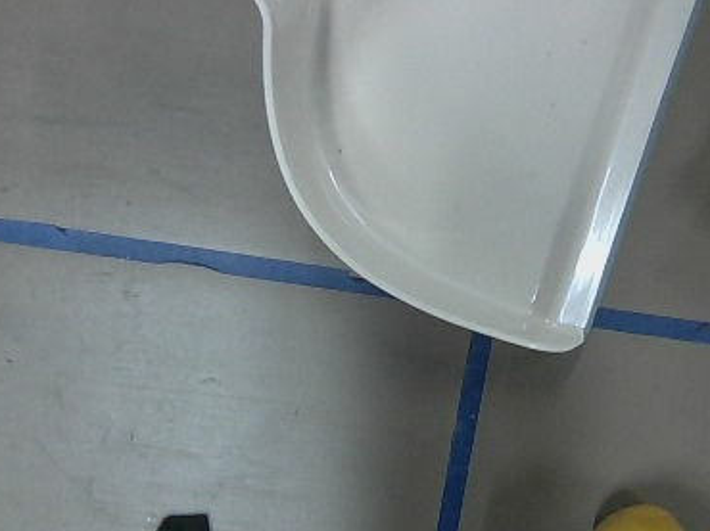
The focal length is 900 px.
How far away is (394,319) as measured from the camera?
402mm

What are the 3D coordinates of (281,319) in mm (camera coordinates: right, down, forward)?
(-33, 24, 403)

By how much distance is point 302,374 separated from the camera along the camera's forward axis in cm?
40.7

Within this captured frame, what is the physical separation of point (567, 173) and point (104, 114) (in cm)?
19.9

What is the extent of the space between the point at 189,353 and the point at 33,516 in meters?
0.108

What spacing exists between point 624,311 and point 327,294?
0.440ft

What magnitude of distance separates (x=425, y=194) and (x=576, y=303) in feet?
0.272

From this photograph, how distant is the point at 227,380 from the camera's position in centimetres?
40.8

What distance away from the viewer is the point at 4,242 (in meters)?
0.402

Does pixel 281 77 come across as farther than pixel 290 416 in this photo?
No

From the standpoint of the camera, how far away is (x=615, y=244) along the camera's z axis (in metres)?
0.391

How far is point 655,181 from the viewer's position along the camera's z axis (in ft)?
1.279

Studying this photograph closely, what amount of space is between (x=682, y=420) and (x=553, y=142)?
143 millimetres

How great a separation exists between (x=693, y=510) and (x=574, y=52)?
0.721 ft

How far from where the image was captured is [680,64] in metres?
0.381

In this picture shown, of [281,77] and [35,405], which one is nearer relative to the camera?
[281,77]

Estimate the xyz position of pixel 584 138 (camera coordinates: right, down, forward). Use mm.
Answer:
(99, -55, 385)

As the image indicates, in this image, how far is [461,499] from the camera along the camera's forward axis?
414mm

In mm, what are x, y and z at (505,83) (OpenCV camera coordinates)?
(64, -77, 383)

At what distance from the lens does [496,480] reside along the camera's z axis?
1.351 feet
